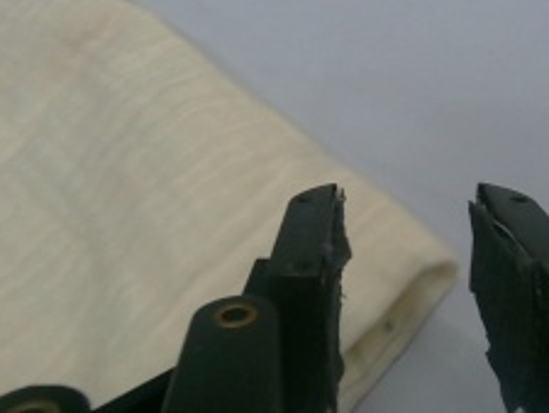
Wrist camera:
Compare the depth of pixel 291,106 and pixel 474,340; which is closer to the camera? Return JSON. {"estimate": "pixel 474,340"}
I'd like the distance from the camera to pixel 311,20. Answer in inches. Roughly is fine. Return JSON. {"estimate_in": 8}
What's nearer the camera in this picture, pixel 538,306 or pixel 208,252? Return JSON. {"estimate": "pixel 538,306"}
the depth at pixel 47,228? Answer in inches. Roughly is fine. Return JSON. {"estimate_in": 7}
How far does the camera sit from pixel 274,380? Answer in inches. Roughly is fine. Return JSON. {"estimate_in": 2}
